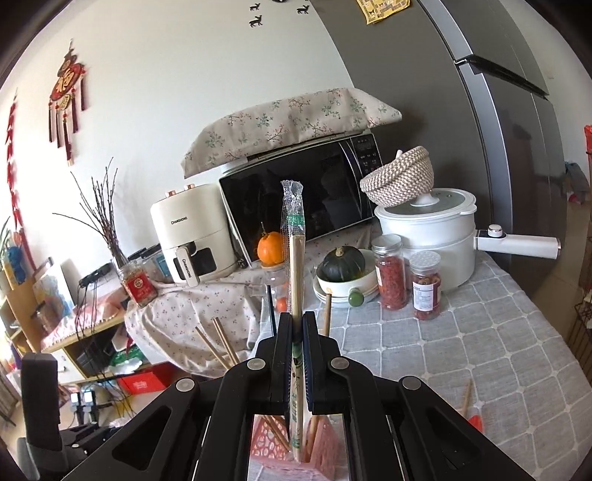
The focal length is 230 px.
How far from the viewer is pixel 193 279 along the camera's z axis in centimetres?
58.2

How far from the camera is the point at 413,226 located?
1.240 feet

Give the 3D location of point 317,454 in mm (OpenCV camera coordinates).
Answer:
(19, 192, 140)

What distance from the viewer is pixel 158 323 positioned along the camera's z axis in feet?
1.95

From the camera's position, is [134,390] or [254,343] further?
[134,390]

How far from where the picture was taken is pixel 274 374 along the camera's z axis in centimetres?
7.1

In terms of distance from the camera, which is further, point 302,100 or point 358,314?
point 302,100

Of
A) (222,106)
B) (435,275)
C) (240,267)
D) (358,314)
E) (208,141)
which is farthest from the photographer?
(222,106)

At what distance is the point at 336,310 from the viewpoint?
19.29 inches

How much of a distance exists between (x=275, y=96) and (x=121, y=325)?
115.7 cm

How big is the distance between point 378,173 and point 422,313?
0.29 metres

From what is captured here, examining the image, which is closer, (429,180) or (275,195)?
(429,180)

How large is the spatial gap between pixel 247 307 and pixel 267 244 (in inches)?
8.83

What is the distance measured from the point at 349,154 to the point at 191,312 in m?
0.63

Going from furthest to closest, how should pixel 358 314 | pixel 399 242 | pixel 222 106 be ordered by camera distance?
pixel 222 106
pixel 358 314
pixel 399 242

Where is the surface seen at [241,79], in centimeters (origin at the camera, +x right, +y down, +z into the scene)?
(-21.9, -66.1, 75.4)

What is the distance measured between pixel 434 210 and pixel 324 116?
35.8 centimetres

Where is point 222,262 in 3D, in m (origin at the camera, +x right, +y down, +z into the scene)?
(-0.220, 0.064, 0.664)

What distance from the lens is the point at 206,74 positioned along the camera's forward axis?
28.36 inches

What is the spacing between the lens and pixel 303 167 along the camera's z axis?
57.8 centimetres

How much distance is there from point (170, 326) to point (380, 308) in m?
0.60

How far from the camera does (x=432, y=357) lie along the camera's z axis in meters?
0.28

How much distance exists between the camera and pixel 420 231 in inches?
14.71
